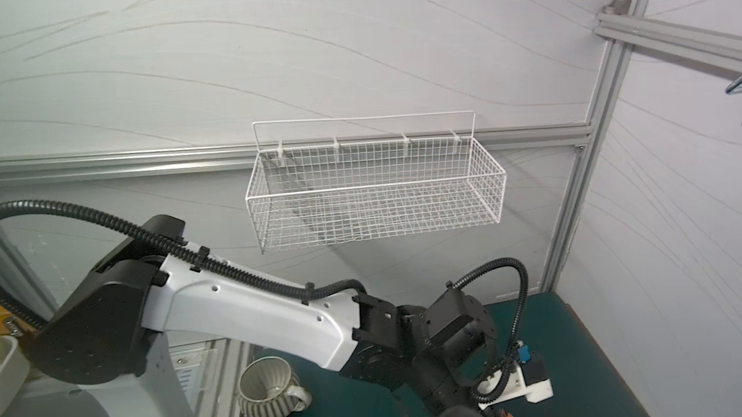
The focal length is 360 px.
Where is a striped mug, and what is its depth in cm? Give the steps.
Pixel: (270, 393)
Opposite edges: (249, 364), (285, 416)
Apparent size = √((285 - 249)² + (416 - 364)²) = 63 px
Real size ≈ 11.0 cm
Depth = focal length × real size / apparent size = 360 × 11.0 / 63 = 62.9 cm
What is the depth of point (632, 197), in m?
0.68
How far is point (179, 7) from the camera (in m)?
0.46
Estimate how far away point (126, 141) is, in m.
0.53
